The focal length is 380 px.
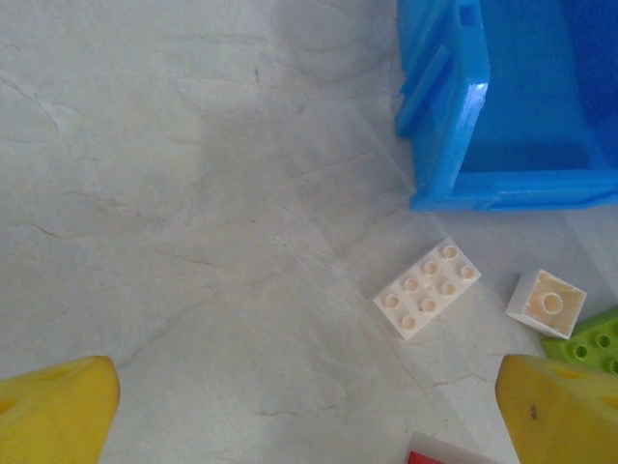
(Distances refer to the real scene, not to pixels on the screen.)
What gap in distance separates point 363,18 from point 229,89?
0.380ft

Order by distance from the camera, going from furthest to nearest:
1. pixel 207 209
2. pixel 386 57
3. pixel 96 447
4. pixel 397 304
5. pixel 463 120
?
1. pixel 386 57
2. pixel 207 209
3. pixel 397 304
4. pixel 463 120
5. pixel 96 447

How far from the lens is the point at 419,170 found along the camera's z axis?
10.04 inches

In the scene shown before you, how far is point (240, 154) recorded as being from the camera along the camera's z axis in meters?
0.26

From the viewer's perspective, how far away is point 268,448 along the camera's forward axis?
231mm

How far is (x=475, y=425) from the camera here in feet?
0.78

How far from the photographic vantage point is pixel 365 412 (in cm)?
23.6

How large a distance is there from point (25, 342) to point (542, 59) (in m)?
0.41

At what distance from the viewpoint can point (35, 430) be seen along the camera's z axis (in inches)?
2.62

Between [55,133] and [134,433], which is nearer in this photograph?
[134,433]

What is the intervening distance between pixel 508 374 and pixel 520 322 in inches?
7.37

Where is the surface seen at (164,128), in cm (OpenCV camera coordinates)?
(-9.8, -7.4, 26.7)

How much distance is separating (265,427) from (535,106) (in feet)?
0.94

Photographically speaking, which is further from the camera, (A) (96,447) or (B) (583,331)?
(B) (583,331)

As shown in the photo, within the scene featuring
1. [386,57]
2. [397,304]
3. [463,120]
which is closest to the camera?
[463,120]

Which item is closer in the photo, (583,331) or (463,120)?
(463,120)

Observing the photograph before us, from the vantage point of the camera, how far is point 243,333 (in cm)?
24.3

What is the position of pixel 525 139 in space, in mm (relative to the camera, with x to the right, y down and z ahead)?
(158, -66, 266)

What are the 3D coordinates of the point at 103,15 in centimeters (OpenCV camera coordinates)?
(-15.0, -16.3, 28.1)

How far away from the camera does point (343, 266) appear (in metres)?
0.25

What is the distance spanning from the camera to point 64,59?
274 millimetres

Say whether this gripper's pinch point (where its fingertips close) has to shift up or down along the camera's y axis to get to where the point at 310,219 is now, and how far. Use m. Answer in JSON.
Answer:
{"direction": "up", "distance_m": 0.044}

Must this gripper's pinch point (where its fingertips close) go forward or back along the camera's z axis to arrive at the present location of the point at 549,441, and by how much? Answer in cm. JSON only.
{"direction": "back", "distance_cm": 1.8}

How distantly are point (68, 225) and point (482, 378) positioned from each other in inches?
11.44

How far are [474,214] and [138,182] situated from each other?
232 millimetres

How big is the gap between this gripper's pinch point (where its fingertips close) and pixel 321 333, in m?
0.15

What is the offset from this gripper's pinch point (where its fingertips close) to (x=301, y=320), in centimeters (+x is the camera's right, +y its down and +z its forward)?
(-0.2, 2.1, 15.3)
